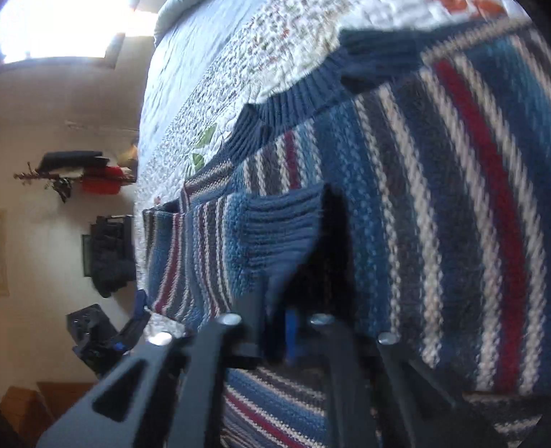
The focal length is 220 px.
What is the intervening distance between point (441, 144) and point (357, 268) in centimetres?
7.4

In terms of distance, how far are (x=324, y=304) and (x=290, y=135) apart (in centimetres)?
10.9

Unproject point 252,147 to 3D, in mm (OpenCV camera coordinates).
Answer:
(-20, -67, 184)

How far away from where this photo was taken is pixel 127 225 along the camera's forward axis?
161.3cm

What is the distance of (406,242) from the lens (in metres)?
0.090

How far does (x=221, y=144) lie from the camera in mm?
250

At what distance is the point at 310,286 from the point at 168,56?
101.8 centimetres

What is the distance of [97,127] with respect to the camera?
5.768 ft

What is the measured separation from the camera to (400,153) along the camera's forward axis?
8.7 centimetres

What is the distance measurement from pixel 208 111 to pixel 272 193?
0.236 m

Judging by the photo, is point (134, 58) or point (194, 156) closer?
point (194, 156)

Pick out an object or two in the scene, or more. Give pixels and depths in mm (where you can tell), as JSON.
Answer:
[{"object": "sweater", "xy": [433, 188], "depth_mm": 77}, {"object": "bright window", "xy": [56, 19]}, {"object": "quilt", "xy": [272, 52], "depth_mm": 183}]

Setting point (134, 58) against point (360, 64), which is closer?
point (360, 64)

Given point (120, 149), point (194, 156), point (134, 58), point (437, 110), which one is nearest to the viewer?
point (437, 110)

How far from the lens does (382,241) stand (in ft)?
0.321

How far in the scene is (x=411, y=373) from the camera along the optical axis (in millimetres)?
49

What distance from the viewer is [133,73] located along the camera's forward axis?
140.8 cm

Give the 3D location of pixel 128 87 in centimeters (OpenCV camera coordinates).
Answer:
(-149.5, -138.7, 154.7)
